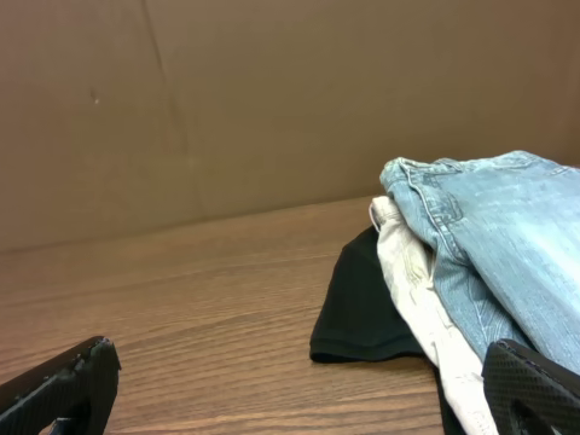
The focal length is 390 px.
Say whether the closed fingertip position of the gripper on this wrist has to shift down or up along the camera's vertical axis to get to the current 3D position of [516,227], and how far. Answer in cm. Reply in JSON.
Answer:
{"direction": "up", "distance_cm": 2.5}

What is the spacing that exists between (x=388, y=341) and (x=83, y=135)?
503 millimetres

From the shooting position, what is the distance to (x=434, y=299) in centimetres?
32.7

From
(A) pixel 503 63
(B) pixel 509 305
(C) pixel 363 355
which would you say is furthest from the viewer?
(A) pixel 503 63

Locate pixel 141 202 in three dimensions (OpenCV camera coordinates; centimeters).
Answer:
(-23.6, -2.4, 63.2)

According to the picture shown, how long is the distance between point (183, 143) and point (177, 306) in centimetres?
25.4

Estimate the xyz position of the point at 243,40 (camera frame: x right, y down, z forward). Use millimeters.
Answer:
(-61, -235, 520)

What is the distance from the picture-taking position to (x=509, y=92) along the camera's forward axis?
58.5 centimetres

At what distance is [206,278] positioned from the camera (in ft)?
1.615

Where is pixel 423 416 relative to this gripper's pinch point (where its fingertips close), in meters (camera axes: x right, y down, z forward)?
(0.093, 0.108, 0.182)

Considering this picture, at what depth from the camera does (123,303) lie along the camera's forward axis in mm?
471

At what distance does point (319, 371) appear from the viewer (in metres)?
0.329

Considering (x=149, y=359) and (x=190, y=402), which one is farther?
(x=149, y=359)

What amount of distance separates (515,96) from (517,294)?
0.431 m

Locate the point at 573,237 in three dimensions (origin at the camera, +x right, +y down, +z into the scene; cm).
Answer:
(25.0, 1.8, 33.7)

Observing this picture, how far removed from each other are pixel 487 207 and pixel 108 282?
46.8 centimetres

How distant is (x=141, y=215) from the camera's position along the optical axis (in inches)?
25.32

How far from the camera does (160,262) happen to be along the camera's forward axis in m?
0.548

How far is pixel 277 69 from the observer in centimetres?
54.2

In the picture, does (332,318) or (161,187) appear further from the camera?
(161,187)

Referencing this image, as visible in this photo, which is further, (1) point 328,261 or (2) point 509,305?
(1) point 328,261

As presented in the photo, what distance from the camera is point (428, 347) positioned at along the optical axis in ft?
0.975

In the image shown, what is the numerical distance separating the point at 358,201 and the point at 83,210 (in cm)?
43.9

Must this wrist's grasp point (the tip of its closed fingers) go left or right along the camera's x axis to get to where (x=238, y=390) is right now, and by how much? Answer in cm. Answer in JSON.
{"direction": "left", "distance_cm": 4.4}

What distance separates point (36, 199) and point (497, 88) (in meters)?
0.730

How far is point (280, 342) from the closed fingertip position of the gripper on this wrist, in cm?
28.6

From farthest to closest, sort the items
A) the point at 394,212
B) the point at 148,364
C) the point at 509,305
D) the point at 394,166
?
the point at 394,166 > the point at 394,212 > the point at 148,364 > the point at 509,305
